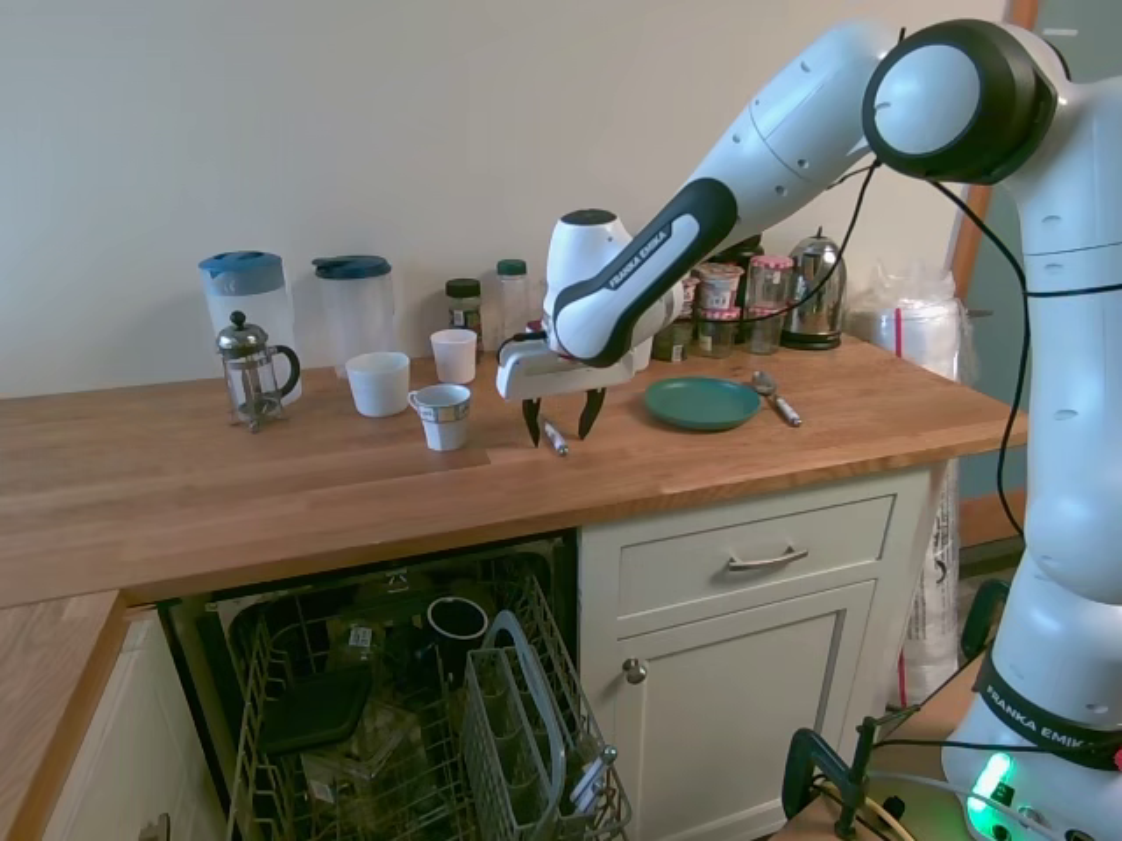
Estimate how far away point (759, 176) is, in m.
0.63
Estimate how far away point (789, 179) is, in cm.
62.7
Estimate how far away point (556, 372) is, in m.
0.94
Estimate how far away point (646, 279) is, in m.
0.70
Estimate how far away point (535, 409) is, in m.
0.98
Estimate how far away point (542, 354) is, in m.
0.92
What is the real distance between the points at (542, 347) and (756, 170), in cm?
37.6
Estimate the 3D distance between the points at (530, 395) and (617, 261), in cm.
29.0
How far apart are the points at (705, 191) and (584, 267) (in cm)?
21.9
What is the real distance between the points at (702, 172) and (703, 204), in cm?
3.5
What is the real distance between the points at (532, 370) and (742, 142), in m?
0.40
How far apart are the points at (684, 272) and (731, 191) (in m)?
0.09
